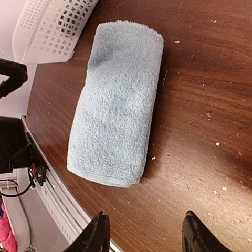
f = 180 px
Prompt: Measured side to side, is the towel near <116, 99> larger than 0.15 meters?
a. Yes b. No
Response: b

Prompt: which is nearer, the basket near <50, 26> or the towel near <116, 99>
a. the basket b. the towel
Response: b

